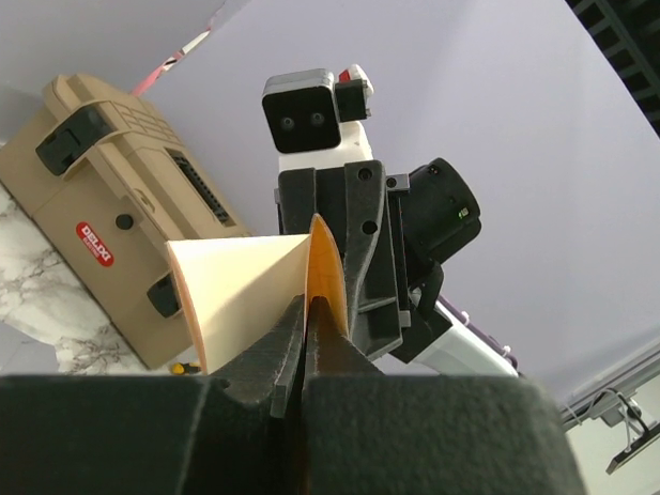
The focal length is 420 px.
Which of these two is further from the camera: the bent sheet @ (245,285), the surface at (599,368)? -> The surface at (599,368)
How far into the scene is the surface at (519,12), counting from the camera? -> Approximately 77.9 cm
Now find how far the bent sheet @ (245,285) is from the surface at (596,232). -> Approximately 86.1 cm
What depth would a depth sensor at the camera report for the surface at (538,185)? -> Approximately 81.0 cm
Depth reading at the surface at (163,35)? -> Approximately 78.0 cm
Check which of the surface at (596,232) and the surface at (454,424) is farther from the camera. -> The surface at (596,232)
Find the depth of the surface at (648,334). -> Approximately 81.8 cm
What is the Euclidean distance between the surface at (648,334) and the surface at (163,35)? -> Approximately 110.0 cm
